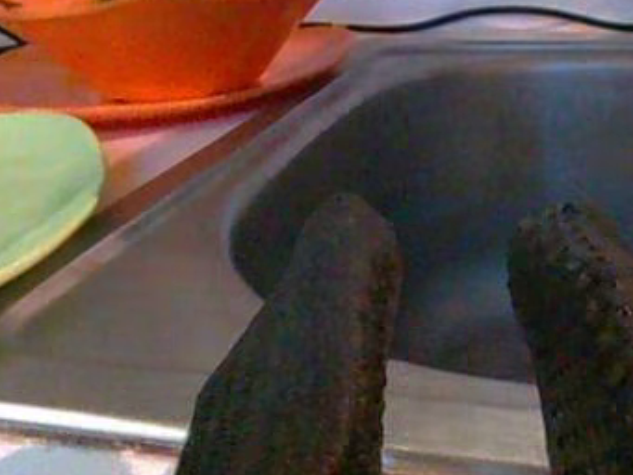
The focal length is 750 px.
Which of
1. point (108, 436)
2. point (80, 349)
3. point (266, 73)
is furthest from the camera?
point (266, 73)

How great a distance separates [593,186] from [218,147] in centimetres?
25.4

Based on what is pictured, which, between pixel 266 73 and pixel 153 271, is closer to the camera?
pixel 153 271

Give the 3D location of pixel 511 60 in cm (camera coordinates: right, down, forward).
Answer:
(12.2, -11.1, 45.0)

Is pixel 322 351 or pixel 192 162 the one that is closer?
pixel 322 351

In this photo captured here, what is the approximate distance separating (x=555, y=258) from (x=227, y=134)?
0.265 m

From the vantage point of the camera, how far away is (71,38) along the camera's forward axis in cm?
34.3

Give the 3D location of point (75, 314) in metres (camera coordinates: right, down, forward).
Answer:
(-0.061, 0.019, 0.201)

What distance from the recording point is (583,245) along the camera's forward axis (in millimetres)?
85

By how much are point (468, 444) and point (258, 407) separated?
3.20 inches

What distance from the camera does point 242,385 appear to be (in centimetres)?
6.9

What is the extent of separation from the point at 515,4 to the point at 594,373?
490 mm

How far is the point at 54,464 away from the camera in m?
0.152

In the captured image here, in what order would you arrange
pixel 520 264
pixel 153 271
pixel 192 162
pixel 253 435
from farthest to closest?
pixel 192 162 → pixel 153 271 → pixel 520 264 → pixel 253 435

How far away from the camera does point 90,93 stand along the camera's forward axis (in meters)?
0.405

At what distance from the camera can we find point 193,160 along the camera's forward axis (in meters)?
0.308

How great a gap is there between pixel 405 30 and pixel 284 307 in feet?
1.620

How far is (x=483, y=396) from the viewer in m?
0.148

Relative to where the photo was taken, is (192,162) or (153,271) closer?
(153,271)

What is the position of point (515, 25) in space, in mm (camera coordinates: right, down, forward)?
(143, -154, 515)

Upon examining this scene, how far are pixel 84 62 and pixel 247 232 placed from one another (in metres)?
0.148

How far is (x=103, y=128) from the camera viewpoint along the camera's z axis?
0.367 meters

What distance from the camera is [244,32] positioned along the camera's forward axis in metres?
0.353
